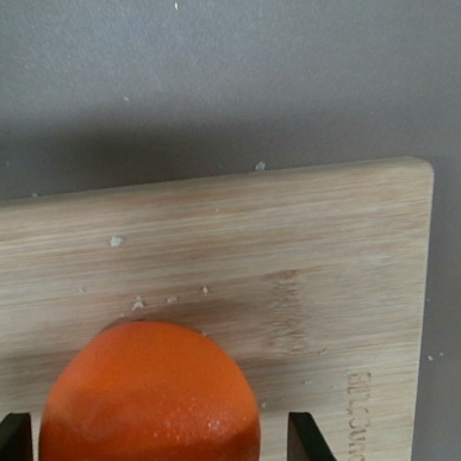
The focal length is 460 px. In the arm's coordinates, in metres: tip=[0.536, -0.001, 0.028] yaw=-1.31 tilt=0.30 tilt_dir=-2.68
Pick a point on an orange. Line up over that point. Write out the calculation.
Orange: pixel (150, 424)
Spot straight below the gripper: (160, 425)
Error right in the image ≈ -0.003 m
Error up in the image ≈ 0.025 m
Image right, in the arm's axes = (cos(yaw), sin(yaw)) = (cos(-1.31), sin(-1.31)) = (0.258, -0.966)
Image up, in the arm's axes = (-sin(yaw), cos(yaw)) = (0.966, 0.258)
Move = error right × image right + error up × image up = -0.003 × (0.258, -0.966) + 0.025 × (0.966, 0.258) = (0.023, 0.009) m
New position = tip + move = (0.536, -0.001) + (0.023, 0.009) = (0.559, 0.008) m
Length of the move = √(0.023² + 0.009²) = 0.025 m
Lined up before moving (within 0.02 m)? 0.025 ≥ 0.02, so no
